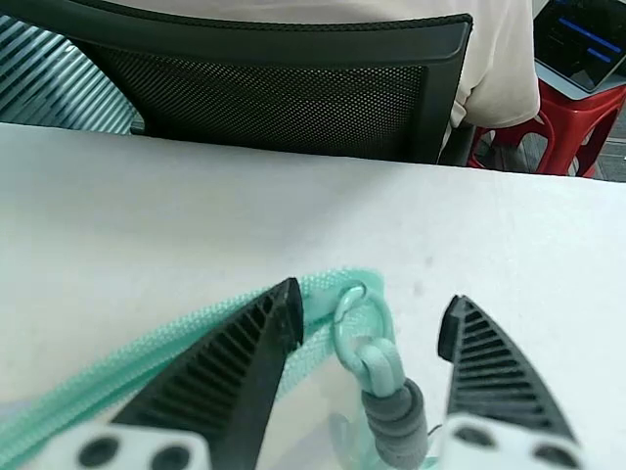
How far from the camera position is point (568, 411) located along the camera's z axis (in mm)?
256

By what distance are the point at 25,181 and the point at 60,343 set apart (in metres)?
0.131

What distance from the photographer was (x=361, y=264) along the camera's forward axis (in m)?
0.298

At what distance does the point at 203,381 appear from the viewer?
96 mm

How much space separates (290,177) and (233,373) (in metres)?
0.240

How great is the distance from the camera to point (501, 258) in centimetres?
29.7

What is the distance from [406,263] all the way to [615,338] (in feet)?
0.433

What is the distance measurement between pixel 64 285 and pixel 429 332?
0.240 m

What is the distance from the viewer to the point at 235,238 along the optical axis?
0.309 m

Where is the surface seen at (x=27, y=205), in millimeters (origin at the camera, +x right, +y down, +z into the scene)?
(-203, -17, 325)

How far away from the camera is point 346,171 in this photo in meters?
0.330

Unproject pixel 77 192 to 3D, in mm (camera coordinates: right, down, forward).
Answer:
(-169, -26, 328)

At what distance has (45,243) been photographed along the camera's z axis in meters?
0.311

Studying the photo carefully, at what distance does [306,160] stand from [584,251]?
0.657 ft

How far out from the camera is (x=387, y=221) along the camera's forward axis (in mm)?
311

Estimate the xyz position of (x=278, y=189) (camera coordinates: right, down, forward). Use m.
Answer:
(-0.021, -0.028, 0.325)

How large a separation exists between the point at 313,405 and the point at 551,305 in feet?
0.529

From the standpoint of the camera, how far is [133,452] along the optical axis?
0.075m
